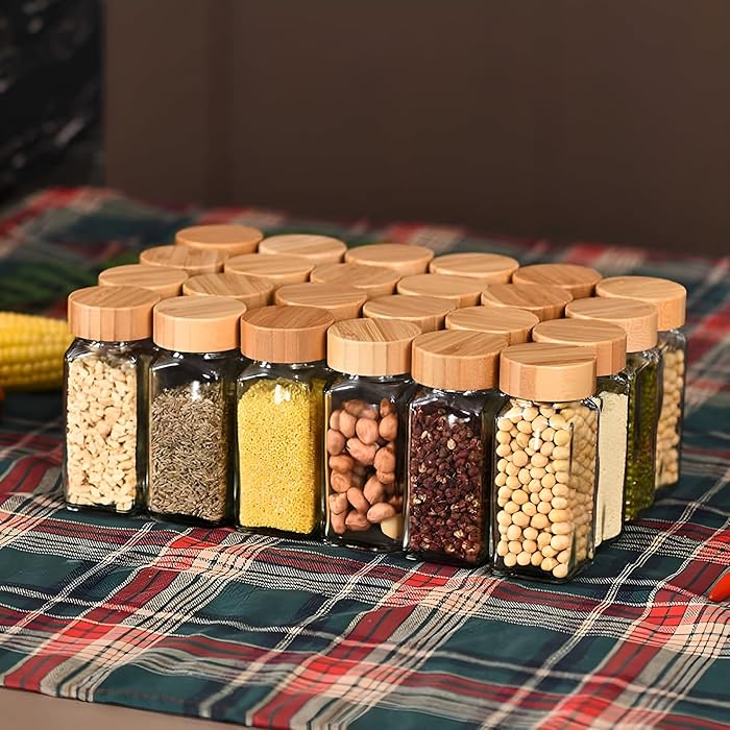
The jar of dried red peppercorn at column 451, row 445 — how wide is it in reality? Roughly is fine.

4 cm

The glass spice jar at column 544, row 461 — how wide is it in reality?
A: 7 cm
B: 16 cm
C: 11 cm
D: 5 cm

D

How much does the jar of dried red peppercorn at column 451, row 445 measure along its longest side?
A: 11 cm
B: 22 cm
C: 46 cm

A

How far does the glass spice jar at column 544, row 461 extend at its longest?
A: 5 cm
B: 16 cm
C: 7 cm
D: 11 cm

D

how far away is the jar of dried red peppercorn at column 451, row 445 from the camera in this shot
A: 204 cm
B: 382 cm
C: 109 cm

C

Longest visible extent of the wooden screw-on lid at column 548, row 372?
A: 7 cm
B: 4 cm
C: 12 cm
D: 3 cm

B

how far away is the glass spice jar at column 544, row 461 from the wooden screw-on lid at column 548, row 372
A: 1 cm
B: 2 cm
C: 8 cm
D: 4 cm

D

